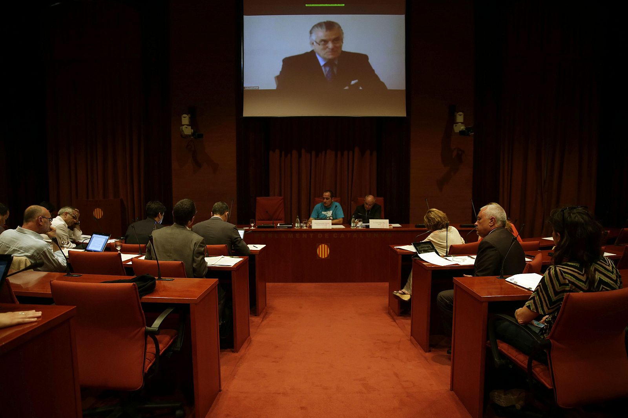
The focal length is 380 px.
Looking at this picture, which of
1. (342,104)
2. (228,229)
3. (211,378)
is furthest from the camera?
(342,104)

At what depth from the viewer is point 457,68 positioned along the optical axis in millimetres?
6391

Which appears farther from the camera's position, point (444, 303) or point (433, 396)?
point (444, 303)

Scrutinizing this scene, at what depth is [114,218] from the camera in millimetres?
6504

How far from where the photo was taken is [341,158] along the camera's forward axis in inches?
283

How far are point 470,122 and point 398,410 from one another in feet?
17.7

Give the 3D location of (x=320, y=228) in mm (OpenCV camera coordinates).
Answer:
(84, 259, 4973)

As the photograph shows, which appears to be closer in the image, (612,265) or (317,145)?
(612,265)

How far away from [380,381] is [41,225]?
268 cm

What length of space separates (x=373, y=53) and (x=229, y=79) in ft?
7.98

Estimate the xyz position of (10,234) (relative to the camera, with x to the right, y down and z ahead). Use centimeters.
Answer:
(-206, 17, 260)

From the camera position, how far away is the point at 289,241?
5.00 m

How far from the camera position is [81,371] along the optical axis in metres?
1.78

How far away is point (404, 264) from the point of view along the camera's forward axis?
3836 millimetres

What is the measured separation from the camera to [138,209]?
6945 mm

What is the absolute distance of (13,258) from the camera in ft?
7.78

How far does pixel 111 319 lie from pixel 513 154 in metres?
6.86

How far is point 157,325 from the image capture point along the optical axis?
1.84 metres

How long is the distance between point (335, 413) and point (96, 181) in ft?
21.5

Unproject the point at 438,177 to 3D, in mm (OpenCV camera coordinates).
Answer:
(2108, -539, 6523)

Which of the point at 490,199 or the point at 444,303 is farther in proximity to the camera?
the point at 490,199

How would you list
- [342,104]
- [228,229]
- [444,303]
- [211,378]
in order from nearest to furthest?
[211,378]
[444,303]
[228,229]
[342,104]

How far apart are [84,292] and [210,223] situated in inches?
67.6
